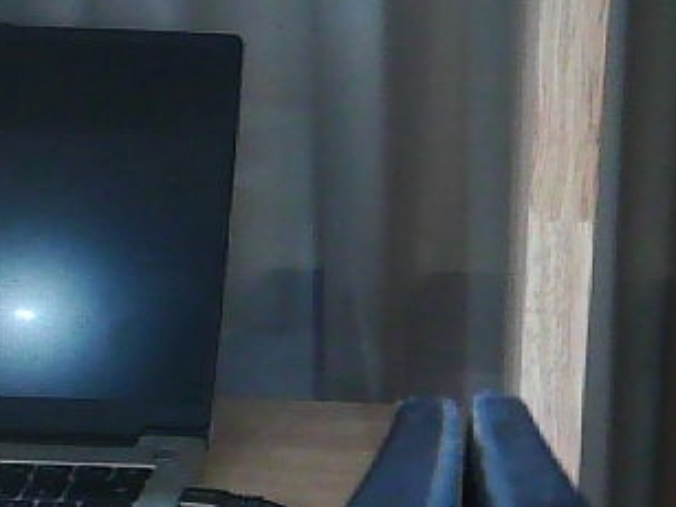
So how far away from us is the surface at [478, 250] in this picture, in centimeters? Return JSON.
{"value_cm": 70.0}
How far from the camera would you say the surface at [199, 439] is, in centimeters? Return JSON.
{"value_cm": 56.2}
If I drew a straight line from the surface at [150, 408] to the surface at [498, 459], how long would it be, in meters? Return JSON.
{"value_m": 0.477}
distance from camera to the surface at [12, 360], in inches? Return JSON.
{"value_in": 22.4}
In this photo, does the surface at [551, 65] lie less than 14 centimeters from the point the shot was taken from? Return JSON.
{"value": false}
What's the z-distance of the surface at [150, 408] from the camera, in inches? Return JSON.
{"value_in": 22.0}
